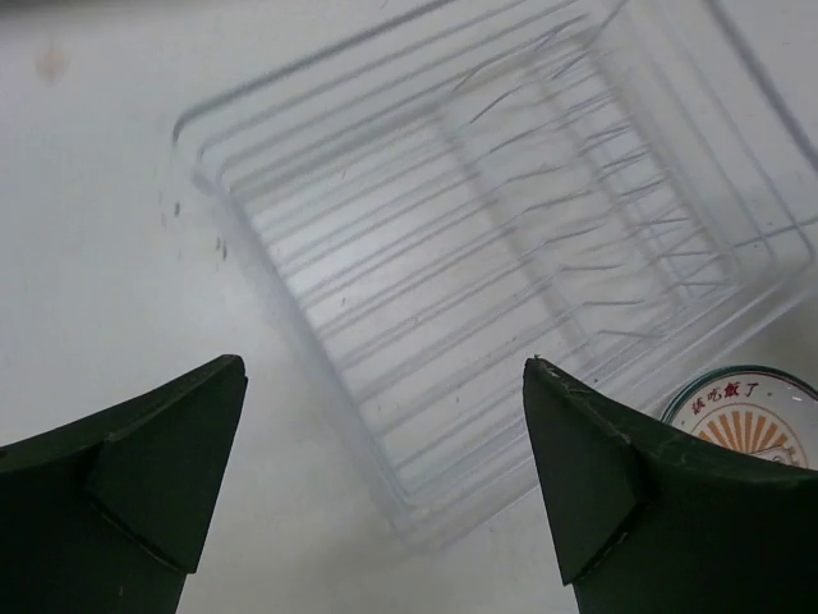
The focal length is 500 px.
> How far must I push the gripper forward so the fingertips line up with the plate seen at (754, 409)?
Approx. 0.136 meters
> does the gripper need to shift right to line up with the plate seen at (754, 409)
Yes
